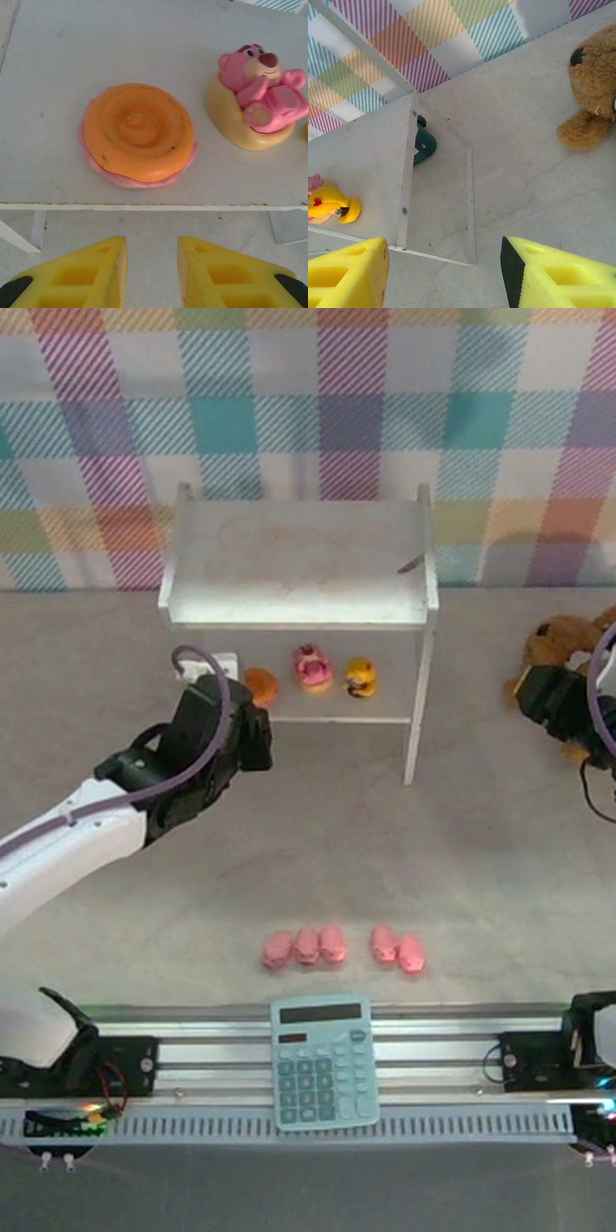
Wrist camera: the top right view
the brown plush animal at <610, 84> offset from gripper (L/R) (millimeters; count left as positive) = -184
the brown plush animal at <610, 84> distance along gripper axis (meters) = 0.21
